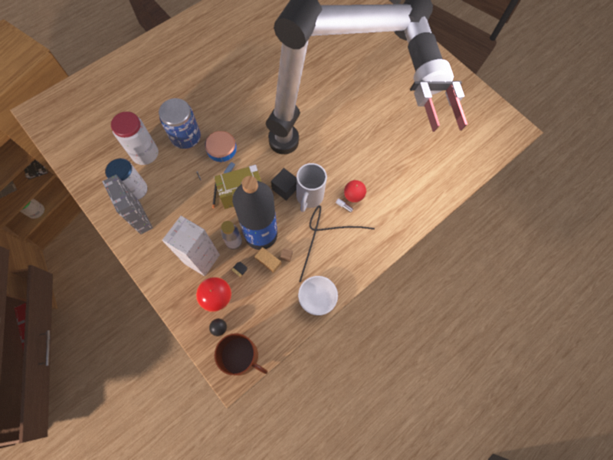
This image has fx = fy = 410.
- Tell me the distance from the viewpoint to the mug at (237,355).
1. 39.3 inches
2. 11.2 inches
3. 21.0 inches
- 1.
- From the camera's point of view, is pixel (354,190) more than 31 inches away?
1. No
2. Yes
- 2.
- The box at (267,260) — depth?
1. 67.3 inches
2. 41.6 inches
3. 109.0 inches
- 2.
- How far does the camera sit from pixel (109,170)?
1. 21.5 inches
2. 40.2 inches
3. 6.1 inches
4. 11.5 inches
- 2.
